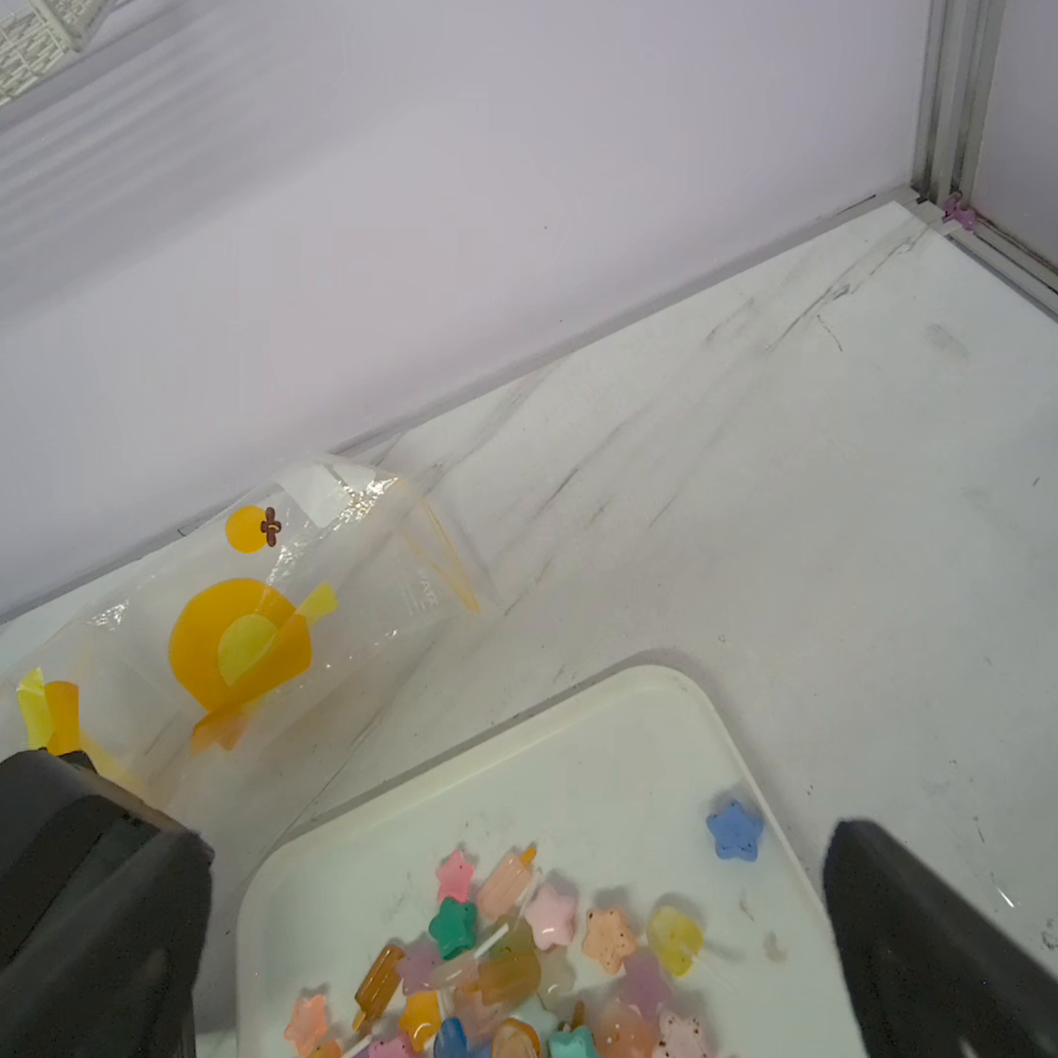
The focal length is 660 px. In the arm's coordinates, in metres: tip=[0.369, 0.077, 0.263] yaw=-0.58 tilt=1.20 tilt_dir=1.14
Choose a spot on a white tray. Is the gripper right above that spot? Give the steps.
White tray: at (601, 783)
Spot straight below the gripper: (719, 1012)
Error right in the picture ≈ -0.040 m
Error up in the picture ≈ 0.087 m
Picture right, in the arm's axes = (cos(yaw), sin(yaw)) = (cos(-0.58), sin(-0.58)) = (0.836, -0.548)
Picture up, in the arm's axes = (-sin(yaw), cos(yaw)) = (0.548, 0.836)
Move = error right × picture right + error up × picture up = -0.040 × (0.836, -0.548) + 0.087 × (0.548, 0.836) = (0.014, 0.095) m
New position = tip + move = (0.369, 0.077) + (0.014, 0.095) = (0.383, 0.172) m
Distance to move = √(0.014² + 0.095²) = 0.096 m
Lined up (within 0.02 m)? 0.096 ≥ 0.02, so no
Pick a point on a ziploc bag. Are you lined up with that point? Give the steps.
Ziploc bag: at (335, 547)
Spot straight below the gripper: (719, 1012)
Error right in the picture ≈ -0.199 m
Error up in the picture ≈ 0.233 m
Picture right, in the arm's axes = (cos(yaw), sin(yaw)) = (cos(-0.58), sin(-0.58)) = (0.836, -0.548)
Picture up, in the arm's axes = (-sin(yaw), cos(yaw)) = (0.548, 0.836)
Move = error right × picture right + error up × picture up = -0.199 × (0.836, -0.548) + 0.233 × (0.548, 0.836) = (-0.039, 0.304) m
New position = tip + move = (0.369, 0.077) + (-0.039, 0.304) = (0.330, 0.381) m
Distance to move = √((-0.039)² + 0.304²) = 0.306 m
Lined up (within 0.02 m)? 0.306 ≥ 0.02, so no
